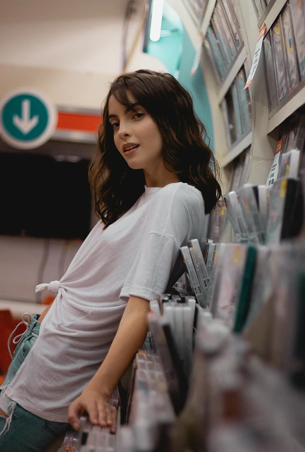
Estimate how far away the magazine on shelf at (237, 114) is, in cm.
226.4
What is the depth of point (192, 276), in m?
0.94
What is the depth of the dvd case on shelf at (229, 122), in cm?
252.9
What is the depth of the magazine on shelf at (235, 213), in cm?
76.8
